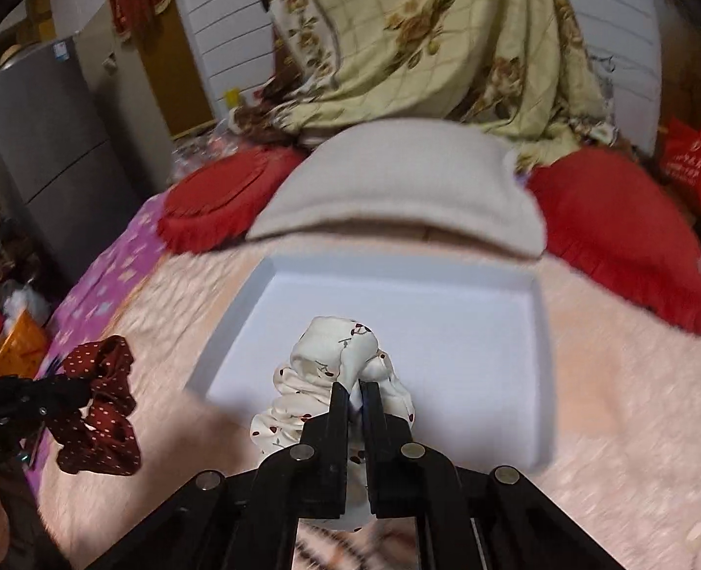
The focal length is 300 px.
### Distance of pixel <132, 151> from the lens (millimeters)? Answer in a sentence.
Its depth is about 1294 mm.

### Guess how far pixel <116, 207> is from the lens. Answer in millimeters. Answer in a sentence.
Its depth is about 1174 mm.

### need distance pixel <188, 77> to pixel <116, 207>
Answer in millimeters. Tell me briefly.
Around 733 mm, point to point.

